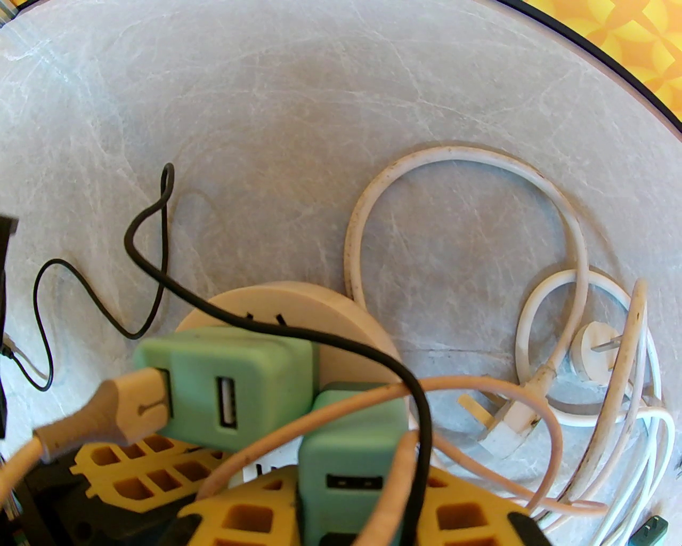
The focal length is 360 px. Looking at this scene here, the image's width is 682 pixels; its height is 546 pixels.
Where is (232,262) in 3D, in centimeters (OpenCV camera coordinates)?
(-5.2, -1.4, 15.9)

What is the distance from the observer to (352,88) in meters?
0.163

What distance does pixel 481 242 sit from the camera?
0.543 ft

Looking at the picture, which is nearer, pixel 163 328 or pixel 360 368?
pixel 360 368

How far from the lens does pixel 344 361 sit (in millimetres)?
114

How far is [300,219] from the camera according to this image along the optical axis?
0.527 feet

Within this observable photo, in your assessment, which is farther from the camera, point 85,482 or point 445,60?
point 445,60

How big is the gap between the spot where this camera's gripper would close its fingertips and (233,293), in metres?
0.071

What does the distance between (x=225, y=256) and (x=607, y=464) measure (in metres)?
0.265

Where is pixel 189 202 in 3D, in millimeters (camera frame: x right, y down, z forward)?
(-76, -44, 158)

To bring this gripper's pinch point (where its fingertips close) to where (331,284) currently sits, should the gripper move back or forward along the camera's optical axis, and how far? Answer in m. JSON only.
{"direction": "forward", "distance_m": 0.071}

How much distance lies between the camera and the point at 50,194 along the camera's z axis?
15.2cm

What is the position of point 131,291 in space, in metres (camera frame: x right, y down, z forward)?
(-0.107, -0.001, 0.155)

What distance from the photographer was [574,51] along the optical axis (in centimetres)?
17.3

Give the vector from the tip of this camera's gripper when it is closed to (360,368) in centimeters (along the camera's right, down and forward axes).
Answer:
(0.3, -2.5, 2.3)

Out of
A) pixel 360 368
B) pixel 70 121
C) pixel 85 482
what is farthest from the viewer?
pixel 70 121

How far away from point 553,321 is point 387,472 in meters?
0.145

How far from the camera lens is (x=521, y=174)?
162 mm

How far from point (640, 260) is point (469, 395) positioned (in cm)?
15.6

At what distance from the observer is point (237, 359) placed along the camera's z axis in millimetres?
72

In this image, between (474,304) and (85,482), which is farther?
(474,304)

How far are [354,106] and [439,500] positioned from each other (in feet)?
0.557

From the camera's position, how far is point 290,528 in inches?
2.43

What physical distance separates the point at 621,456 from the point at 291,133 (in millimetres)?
296

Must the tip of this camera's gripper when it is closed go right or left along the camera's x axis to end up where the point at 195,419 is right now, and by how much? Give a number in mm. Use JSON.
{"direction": "left", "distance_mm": 37}

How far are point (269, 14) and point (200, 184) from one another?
0.391ft

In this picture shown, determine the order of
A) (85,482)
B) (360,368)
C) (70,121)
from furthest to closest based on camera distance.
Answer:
1. (70,121)
2. (360,368)
3. (85,482)
